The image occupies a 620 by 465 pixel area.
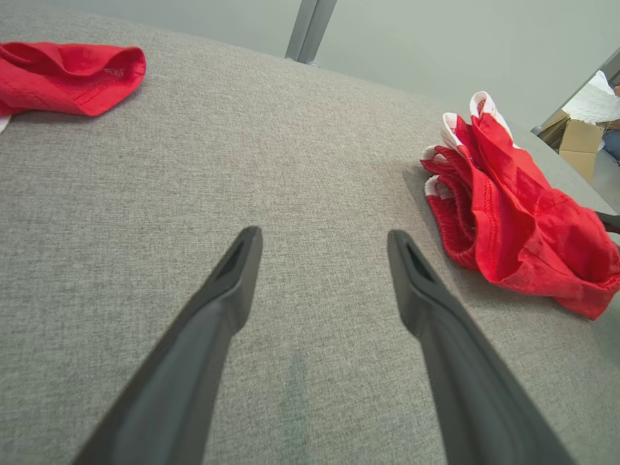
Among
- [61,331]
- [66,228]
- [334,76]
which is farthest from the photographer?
[334,76]

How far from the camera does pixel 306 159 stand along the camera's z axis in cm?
23.2

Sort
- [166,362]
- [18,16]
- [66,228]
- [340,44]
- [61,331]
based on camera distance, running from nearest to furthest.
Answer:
[166,362] < [61,331] < [66,228] < [18,16] < [340,44]

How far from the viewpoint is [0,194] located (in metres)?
0.138

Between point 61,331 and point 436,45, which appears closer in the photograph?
point 61,331

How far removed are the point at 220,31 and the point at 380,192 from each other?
1.631 feet

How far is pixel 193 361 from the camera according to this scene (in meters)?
0.067

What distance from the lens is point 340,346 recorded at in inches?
6.34

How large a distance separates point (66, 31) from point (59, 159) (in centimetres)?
14.8

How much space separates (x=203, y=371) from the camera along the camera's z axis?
2.69 inches

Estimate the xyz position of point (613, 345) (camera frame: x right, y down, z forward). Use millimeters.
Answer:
(256, 96, 253)

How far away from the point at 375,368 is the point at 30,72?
235mm

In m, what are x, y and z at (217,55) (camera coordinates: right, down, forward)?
(-0.086, -0.165, 0.286)

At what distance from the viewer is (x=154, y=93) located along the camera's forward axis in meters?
0.214

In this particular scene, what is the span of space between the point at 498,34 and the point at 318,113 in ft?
2.200

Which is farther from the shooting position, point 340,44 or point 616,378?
point 340,44

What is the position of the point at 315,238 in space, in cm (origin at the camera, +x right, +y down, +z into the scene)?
(0.3, 0.4, 19.1)

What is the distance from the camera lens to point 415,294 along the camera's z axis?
0.274 feet

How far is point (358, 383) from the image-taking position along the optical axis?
15.5cm

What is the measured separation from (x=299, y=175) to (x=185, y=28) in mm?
482

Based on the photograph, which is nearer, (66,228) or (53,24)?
(66,228)

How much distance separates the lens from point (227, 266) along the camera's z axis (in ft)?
0.294

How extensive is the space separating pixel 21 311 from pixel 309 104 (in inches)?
9.73
